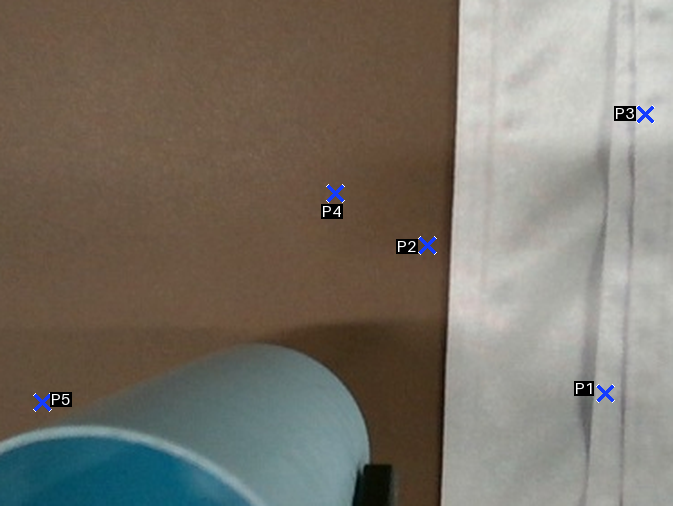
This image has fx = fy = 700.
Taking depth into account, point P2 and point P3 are 72 millimetres apart.
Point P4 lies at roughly 207 millimetres from the camera.
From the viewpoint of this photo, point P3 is 190 millimetres away.
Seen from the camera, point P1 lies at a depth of 202 millimetres.
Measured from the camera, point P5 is 228 millimetres away.
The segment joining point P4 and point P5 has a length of 115 millimetres.
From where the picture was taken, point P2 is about 205 millimetres away.
